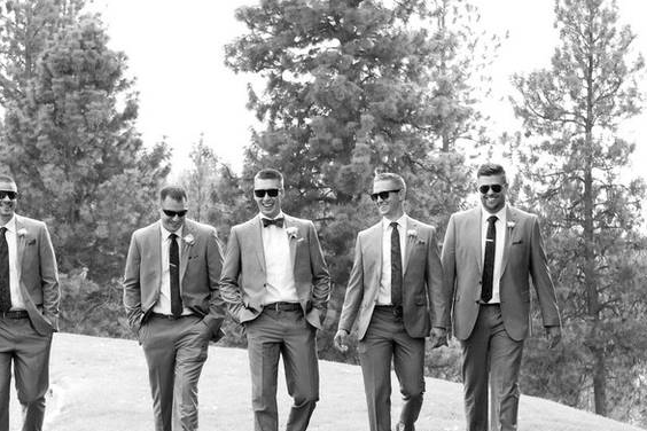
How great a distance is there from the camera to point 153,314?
37.8 feet

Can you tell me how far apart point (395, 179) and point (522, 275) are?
159 cm

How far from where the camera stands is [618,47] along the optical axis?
41781 mm

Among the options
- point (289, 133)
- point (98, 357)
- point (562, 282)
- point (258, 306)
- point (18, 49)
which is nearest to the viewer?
point (258, 306)

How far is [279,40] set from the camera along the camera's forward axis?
34.8m

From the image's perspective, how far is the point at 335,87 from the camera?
33.3 metres

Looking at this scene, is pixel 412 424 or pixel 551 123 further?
pixel 551 123

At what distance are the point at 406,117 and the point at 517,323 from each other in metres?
23.3

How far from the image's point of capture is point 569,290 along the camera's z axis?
40.8 metres

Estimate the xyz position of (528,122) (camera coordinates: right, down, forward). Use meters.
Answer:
(7.63, -3.48, 42.71)

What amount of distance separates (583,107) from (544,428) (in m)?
29.2

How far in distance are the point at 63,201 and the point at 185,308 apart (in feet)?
92.3

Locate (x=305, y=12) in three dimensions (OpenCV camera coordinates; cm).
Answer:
(-53, -605, 3410)

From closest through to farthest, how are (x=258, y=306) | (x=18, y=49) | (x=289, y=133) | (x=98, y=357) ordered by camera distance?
(x=258, y=306) < (x=98, y=357) < (x=289, y=133) < (x=18, y=49)

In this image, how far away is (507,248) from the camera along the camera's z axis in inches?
447

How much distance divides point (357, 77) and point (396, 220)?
76.8 feet

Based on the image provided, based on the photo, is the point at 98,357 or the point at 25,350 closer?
the point at 25,350

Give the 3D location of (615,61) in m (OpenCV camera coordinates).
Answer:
(10.57, -5.58, 41.44)

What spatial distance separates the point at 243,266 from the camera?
37.2 feet

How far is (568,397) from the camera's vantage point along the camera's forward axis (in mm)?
40744

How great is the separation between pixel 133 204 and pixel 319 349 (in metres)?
8.54

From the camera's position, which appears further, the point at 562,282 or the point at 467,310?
the point at 562,282

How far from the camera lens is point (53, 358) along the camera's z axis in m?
23.9
